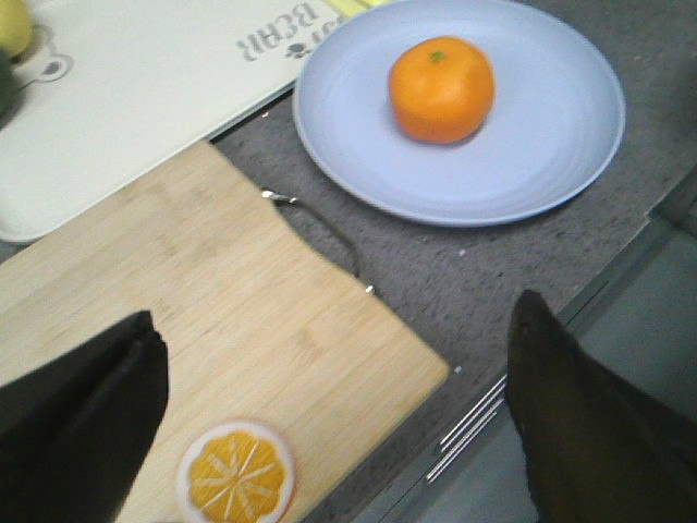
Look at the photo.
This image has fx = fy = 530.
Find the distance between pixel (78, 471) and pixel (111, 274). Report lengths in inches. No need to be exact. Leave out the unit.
11
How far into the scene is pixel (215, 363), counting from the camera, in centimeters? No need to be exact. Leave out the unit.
30
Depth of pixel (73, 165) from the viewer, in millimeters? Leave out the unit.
400
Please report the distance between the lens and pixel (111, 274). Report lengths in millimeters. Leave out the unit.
332
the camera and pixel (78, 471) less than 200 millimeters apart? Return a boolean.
true
